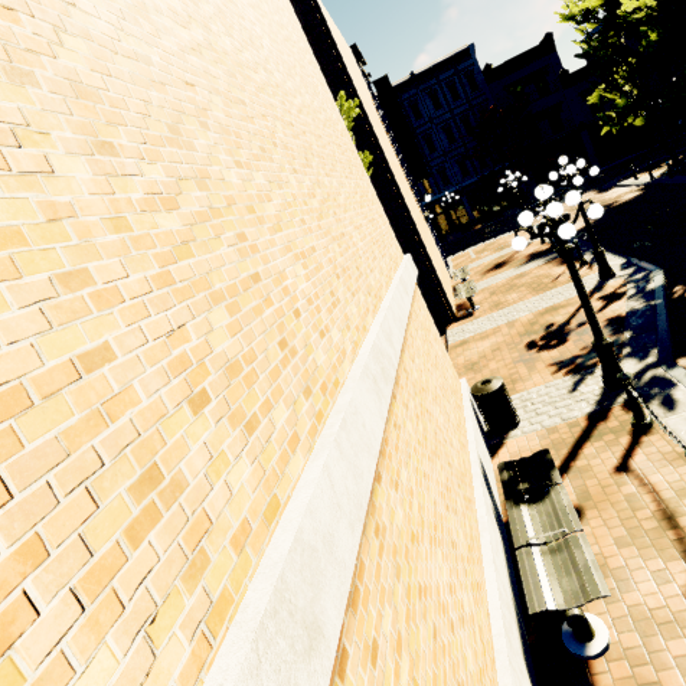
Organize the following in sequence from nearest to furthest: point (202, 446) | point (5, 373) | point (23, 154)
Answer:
point (5, 373), point (23, 154), point (202, 446)

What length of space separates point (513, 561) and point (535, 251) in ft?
55.4

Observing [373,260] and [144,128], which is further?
[373,260]

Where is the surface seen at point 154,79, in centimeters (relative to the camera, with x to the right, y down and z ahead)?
(-89, -127, 213)

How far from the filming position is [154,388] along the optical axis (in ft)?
4.83

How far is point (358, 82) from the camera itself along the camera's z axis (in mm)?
15761

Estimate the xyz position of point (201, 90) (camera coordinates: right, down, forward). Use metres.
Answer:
(-0.82, -1.48, 2.59)

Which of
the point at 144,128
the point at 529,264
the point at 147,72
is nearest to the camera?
the point at 144,128

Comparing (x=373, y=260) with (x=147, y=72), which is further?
(x=373, y=260)

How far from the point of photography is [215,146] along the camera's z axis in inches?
98.2

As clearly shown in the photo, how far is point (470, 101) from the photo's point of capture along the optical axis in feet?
117

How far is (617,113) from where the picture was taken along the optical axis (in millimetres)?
22437

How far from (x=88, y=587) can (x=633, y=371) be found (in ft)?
29.4

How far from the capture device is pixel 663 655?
4.12 metres

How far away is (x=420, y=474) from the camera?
12.6 feet

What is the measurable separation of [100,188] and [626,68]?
28.6 meters

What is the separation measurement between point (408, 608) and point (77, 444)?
7.03 ft

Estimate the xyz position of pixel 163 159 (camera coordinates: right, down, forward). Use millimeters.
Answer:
(-770, -804, 1963)

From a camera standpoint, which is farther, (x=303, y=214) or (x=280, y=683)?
(x=303, y=214)

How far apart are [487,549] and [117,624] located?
449cm

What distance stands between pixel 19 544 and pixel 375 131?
604 inches

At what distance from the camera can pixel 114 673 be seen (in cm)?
109

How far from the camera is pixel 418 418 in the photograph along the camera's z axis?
453 centimetres
